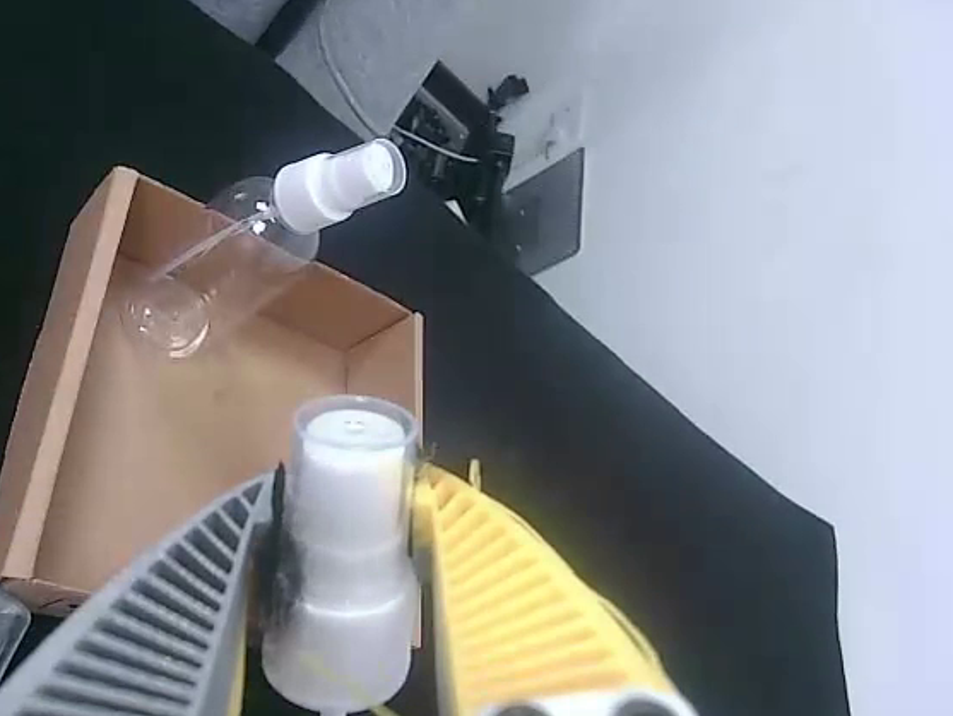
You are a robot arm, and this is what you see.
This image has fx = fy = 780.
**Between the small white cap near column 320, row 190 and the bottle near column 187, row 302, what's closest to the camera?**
The small white cap, it seems.

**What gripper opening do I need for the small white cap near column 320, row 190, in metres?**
Somewhere near 0.019 metres.

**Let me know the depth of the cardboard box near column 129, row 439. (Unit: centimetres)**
The depth is 31.4 centimetres.

